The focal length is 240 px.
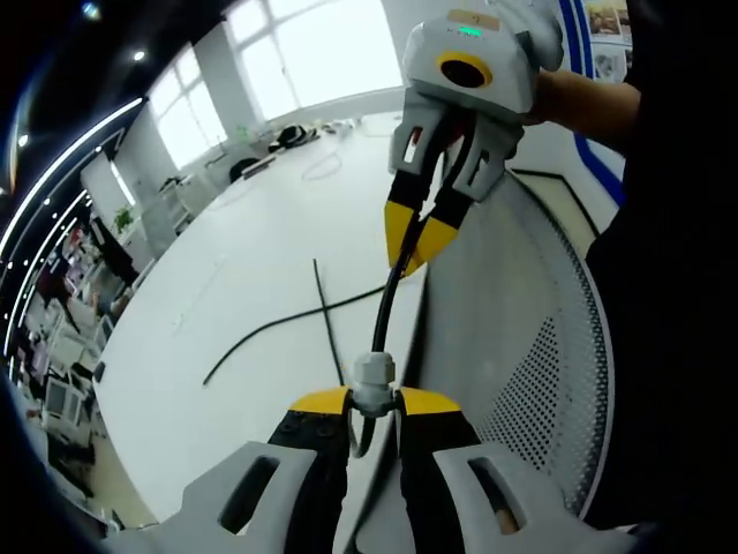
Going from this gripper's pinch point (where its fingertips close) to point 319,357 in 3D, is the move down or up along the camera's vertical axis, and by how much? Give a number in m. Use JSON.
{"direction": "down", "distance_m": 0.063}

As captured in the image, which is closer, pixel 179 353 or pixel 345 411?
pixel 345 411

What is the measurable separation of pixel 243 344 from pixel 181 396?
0.202 meters

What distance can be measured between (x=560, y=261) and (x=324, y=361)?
0.333 metres

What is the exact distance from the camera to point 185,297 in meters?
0.562

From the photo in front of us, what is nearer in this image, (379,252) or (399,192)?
(399,192)

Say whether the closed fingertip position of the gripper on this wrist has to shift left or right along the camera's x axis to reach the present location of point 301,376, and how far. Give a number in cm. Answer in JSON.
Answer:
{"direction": "left", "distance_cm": 11.3}

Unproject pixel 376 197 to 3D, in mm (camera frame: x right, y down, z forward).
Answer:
(11, -222, 641)

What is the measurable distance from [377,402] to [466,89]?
0.556 feet

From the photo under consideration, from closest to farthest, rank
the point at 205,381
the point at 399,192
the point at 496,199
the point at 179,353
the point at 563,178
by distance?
the point at 399,192
the point at 496,199
the point at 205,381
the point at 179,353
the point at 563,178

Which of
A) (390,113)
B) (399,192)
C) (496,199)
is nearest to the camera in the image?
(399,192)

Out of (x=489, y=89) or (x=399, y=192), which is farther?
(x=399, y=192)

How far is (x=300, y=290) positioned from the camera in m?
0.470

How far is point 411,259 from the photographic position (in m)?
0.161

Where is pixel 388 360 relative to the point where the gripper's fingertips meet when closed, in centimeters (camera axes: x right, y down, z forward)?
(0.4, -1.7, 0.5)

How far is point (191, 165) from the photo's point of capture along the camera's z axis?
2.604 metres

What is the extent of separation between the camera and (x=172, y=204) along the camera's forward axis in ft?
6.805

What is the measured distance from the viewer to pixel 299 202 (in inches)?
29.14

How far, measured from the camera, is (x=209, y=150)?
2.406 m

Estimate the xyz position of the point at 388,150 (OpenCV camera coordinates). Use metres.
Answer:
(0.064, -0.525, 0.896)

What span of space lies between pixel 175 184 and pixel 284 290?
312.9cm

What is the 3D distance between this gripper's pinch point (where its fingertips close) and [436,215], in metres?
0.109

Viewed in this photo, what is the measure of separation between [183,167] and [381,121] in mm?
3362

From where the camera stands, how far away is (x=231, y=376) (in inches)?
14.31

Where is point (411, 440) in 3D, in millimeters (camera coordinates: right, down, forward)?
(12, 52, 66)

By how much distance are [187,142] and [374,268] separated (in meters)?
3.865

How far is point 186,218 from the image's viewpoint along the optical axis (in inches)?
92.77
